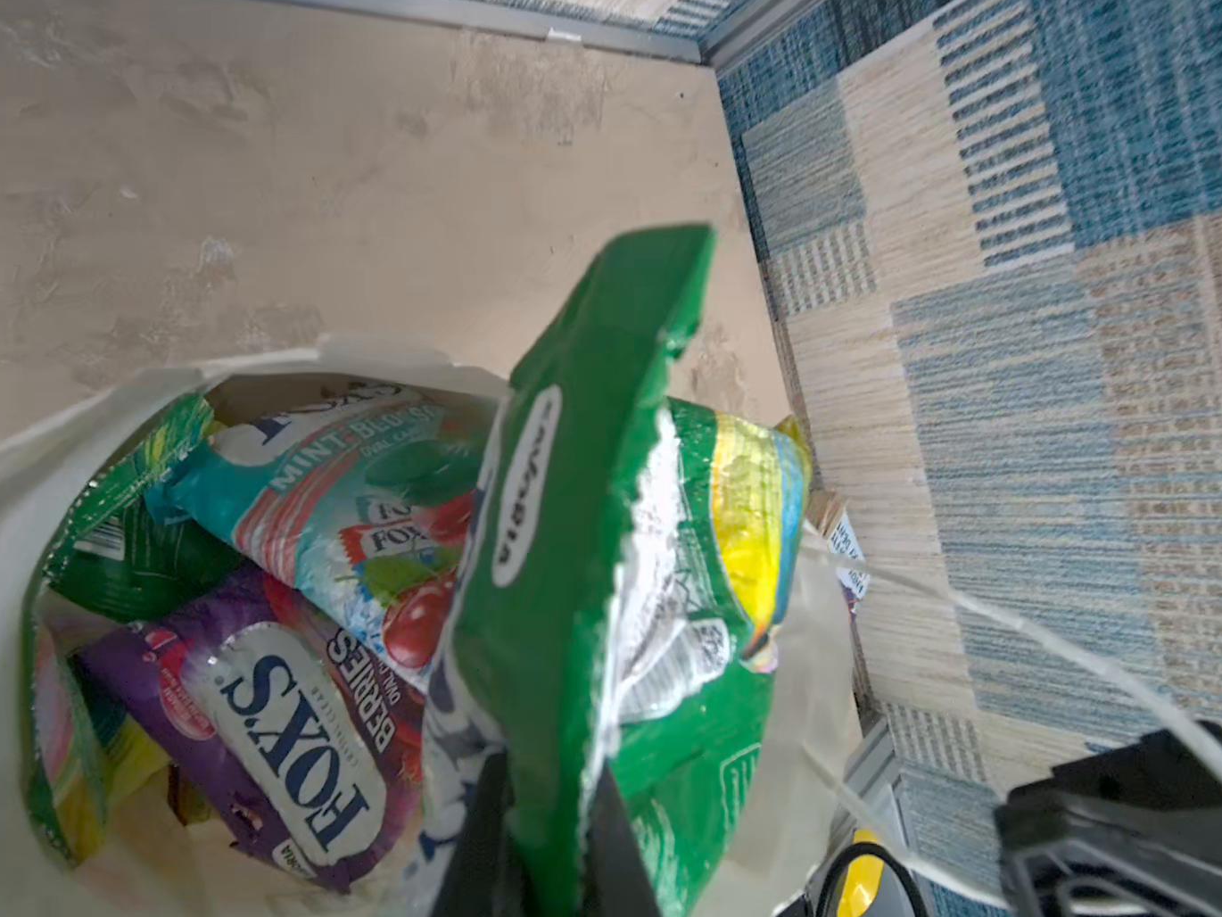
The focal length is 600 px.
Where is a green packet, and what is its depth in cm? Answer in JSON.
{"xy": [598, 599], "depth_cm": 7.8}
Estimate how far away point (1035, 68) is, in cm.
47.0
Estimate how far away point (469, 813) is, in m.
0.07
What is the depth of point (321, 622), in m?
0.21
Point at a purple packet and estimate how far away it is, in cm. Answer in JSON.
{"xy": [265, 699], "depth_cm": 19.6}
